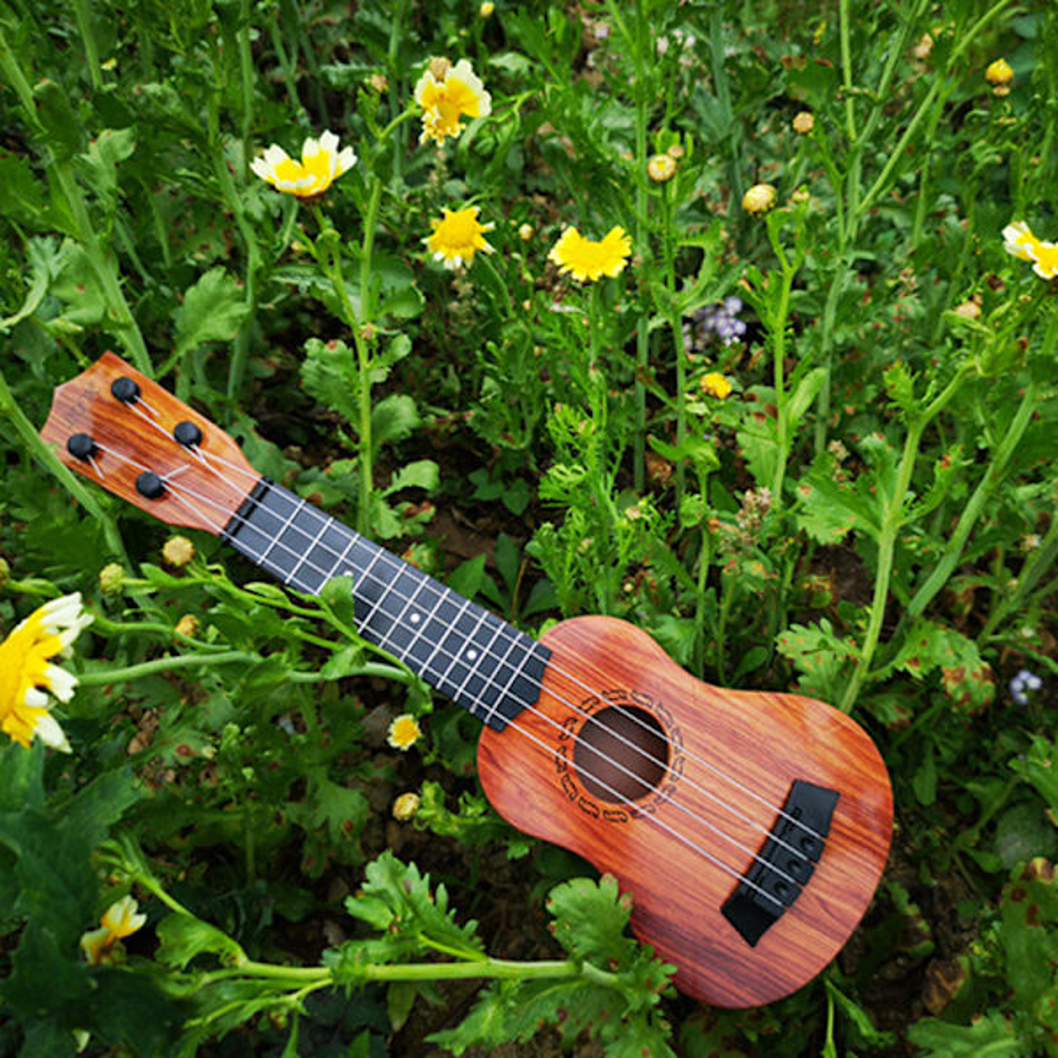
the brown wooden instrument tip-to-tip length: 39.5 centimeters
est. length of the fretboard: 14.8 centimeters
range to the brown wooden instrument: 44.7 centimeters
approx. length of the headstock: 9.3 centimeters
the headstock width: 4.7 centimeters
width of the fretboard: 3.6 centimeters
